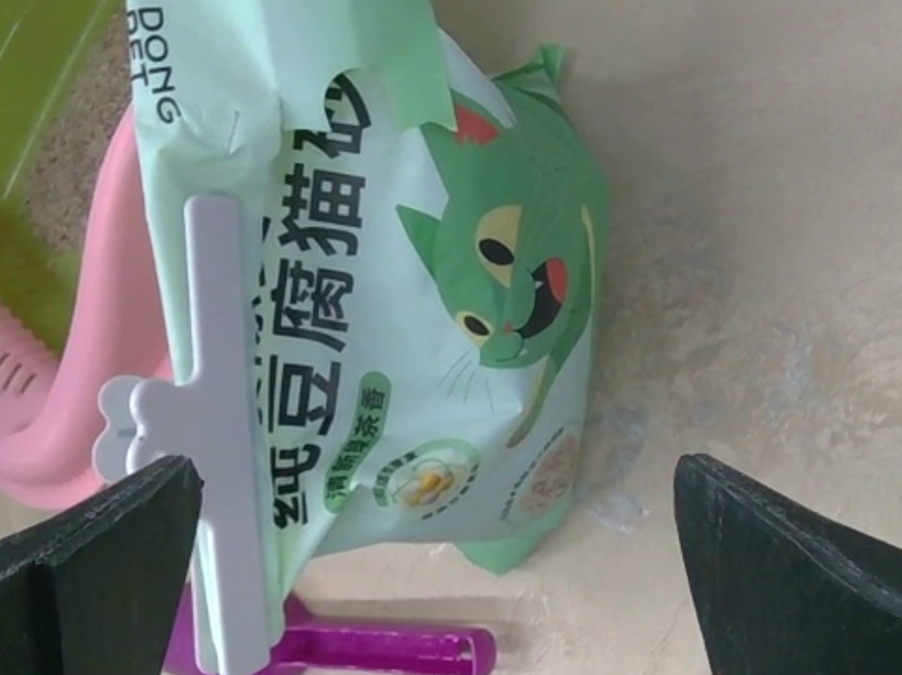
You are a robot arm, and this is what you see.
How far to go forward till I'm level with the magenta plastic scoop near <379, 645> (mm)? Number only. 71
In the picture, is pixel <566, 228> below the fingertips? no
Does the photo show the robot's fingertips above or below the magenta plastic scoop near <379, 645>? above
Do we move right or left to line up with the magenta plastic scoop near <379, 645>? left
